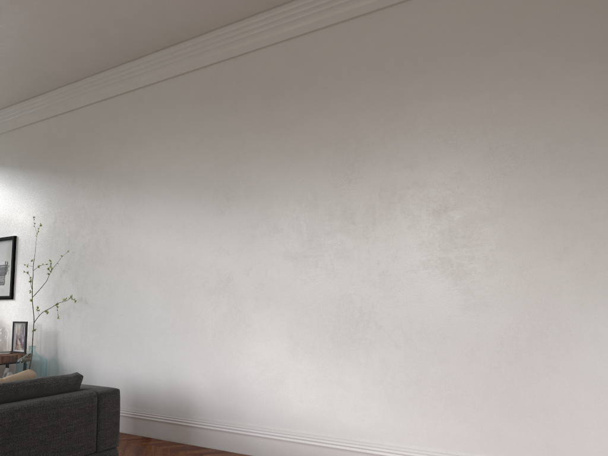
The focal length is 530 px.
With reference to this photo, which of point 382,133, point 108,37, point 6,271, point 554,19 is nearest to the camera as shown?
point 554,19

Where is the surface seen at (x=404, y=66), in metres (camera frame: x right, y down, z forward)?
(0.79, -1.36, 4.12)

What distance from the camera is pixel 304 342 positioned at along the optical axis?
4370 mm

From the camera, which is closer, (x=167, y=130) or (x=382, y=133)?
(x=382, y=133)

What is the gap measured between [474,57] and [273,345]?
9.15ft

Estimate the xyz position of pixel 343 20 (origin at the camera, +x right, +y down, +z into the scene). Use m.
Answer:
(0.33, -1.85, 4.44)

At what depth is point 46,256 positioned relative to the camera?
21.0 feet

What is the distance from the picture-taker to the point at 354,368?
4110 millimetres

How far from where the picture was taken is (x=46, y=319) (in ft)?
20.7

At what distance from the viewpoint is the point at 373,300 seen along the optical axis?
4075 mm

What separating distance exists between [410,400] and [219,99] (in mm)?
3269

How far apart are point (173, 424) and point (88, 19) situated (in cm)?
395

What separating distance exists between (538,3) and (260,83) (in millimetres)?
2382

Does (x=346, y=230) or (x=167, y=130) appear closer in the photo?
(x=346, y=230)

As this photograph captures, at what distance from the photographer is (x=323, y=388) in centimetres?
424

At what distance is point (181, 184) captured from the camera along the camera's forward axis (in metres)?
5.30

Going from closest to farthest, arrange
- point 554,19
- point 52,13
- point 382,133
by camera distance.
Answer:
point 554,19 → point 382,133 → point 52,13

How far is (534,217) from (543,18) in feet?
4.48

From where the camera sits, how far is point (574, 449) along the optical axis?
129 inches

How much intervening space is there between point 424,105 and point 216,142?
208 centimetres

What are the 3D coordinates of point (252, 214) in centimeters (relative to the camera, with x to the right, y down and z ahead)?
(-47, -23, 478)

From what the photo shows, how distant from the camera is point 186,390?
5015 mm

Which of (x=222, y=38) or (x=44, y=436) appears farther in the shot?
(x=222, y=38)
